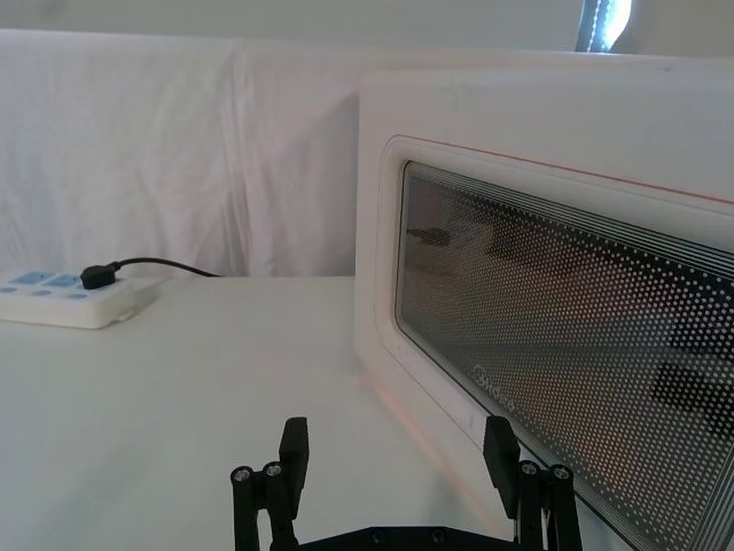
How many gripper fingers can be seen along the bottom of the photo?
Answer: Two gripper fingers can be seen.
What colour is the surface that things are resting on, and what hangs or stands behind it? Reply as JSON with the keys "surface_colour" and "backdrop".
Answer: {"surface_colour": "white", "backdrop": "white cloth"}
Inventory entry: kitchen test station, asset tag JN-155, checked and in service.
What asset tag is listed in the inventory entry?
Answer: Asset tag JN-155.
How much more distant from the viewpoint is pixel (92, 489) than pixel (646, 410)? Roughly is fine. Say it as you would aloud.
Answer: ten centimetres
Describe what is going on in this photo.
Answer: A black robot gripper reaches over a white surface toward a microwave door with a dark, dotted window on the right. On the left, a white power strip has a black plug in it, with its cord running back toward a white cloth.
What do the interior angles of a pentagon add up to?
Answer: The interior angles of a pentagon add up to 540 degrees.
